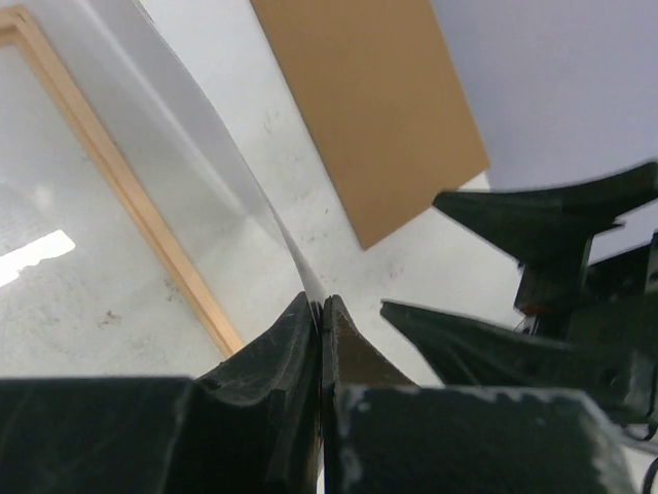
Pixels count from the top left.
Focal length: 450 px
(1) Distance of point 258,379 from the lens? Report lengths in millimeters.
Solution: about 77 mm
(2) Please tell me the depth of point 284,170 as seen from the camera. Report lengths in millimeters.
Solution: about 533 mm
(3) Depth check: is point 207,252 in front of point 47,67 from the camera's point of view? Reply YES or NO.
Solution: NO
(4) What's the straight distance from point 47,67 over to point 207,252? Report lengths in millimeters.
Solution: about 220 mm
